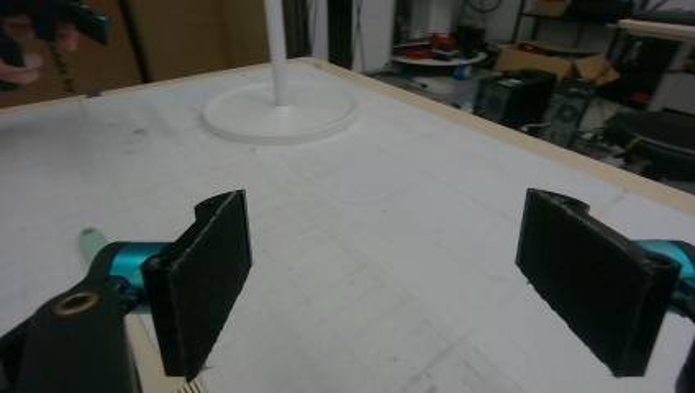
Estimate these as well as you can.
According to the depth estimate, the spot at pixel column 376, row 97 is 542mm from the camera.
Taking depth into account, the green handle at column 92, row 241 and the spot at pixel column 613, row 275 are 320mm apart.
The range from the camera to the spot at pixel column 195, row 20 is 1695mm.
